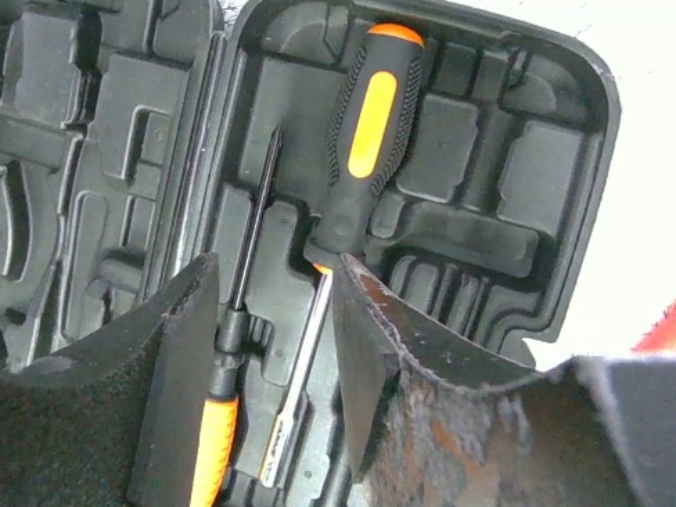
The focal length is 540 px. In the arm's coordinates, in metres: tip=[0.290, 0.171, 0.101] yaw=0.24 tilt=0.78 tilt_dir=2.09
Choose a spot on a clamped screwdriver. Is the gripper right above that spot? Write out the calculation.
Clamped screwdriver: at (374, 115)
Going straight down, the gripper lands at: (322, 220)
Error right in the picture ≈ 0.021 m
Error up in the picture ≈ 0.041 m
Picture right, in the arm's axes = (cos(yaw), sin(yaw)) = (cos(0.24), sin(0.24)) = (0.971, 0.238)
Picture up, in the arm's axes = (-sin(yaw), cos(yaw)) = (-0.238, 0.971)
Move = error right × picture right + error up × picture up = 0.021 × (0.971, 0.238) + 0.041 × (-0.238, 0.971) = (0.011, 0.045) m
Goal = tip + move = (0.290, 0.171) + (0.011, 0.045) = (0.301, 0.216) m
Distance to move = √(0.011² + 0.045²) = 0.046 m
Lined up (within 0.02 m)? 0.046 ≥ 0.02, so no
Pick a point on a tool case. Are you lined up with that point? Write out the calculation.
Tool case: at (87, 118)
Going straight down, the gripper lands at: (322, 220)
Error right in the picture ≈ -0.110 m
Error up in the picture ≈ 0.041 m
Picture right, in the arm's axes = (cos(yaw), sin(yaw)) = (cos(0.24), sin(0.24)) = (0.971, 0.238)
Picture up, in the arm's axes = (-sin(yaw), cos(yaw)) = (-0.238, 0.971)
Move = error right × picture right + error up × picture up = -0.110 × (0.971, 0.238) + 0.041 × (-0.238, 0.971) = (-0.117, 0.014) m
Goal = tip + move = (0.290, 0.171) + (-0.117, 0.014) = (0.173, 0.185) m
Distance to move = √((-0.117)² + 0.014²) = 0.118 m
Lined up (within 0.02 m)? 0.118 ≥ 0.02, so no
